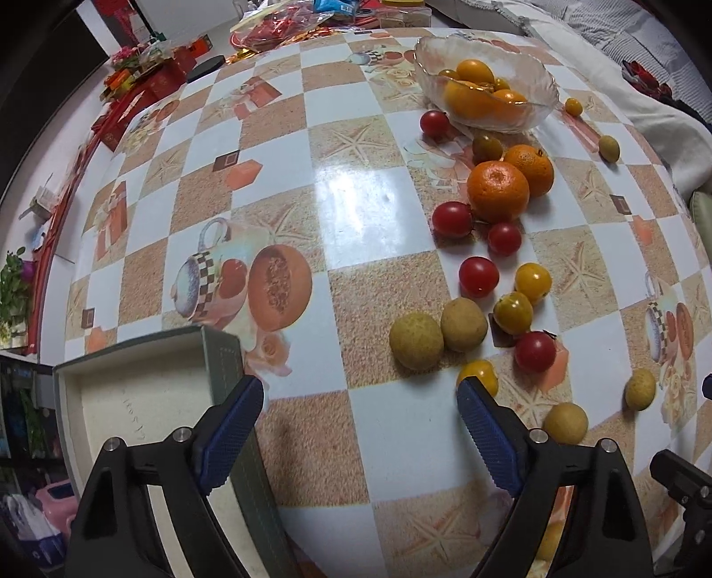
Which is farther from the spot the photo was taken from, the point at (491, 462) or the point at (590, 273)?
The point at (590, 273).
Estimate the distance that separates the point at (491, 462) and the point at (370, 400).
7.2 cm.
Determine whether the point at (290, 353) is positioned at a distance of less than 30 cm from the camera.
Yes.
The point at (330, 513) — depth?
11.8 cm.
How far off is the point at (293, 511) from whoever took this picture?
12.0 cm.
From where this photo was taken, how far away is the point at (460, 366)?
13.3 cm.
